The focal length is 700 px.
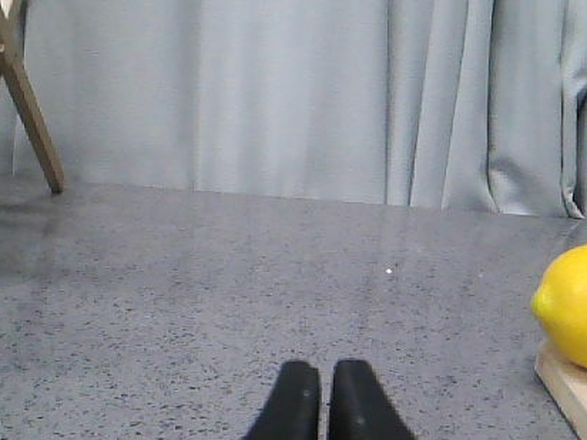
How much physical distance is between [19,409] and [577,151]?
0.576 meters

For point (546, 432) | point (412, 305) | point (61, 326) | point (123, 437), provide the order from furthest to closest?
point (412, 305) → point (61, 326) → point (546, 432) → point (123, 437)

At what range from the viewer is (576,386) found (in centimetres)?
33.7

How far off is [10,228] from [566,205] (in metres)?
0.526

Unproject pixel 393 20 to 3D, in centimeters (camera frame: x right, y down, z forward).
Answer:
(10.0, -19.8, 69.1)

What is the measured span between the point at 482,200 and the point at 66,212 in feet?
1.330

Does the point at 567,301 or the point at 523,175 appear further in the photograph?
the point at 523,175

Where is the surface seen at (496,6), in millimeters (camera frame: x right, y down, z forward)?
(195, -205, 666)

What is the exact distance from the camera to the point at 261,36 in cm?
69.4

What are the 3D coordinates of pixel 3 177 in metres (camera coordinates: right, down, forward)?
(-0.285, -0.042, 0.711)

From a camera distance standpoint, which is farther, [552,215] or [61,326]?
[552,215]

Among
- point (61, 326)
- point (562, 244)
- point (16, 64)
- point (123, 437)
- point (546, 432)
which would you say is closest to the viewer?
point (123, 437)

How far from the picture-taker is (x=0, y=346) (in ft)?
1.252

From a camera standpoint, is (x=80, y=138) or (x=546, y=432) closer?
(x=546, y=432)

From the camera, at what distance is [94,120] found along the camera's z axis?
2.296 feet

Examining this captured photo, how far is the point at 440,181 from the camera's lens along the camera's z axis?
2.344ft

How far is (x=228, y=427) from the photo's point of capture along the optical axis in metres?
0.320

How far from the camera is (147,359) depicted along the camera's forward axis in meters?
0.376

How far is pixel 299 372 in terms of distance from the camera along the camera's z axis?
0.355ft

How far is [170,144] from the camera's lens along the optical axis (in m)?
0.715

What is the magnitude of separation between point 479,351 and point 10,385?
25.2cm

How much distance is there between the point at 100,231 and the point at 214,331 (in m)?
0.199

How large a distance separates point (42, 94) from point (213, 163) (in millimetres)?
174
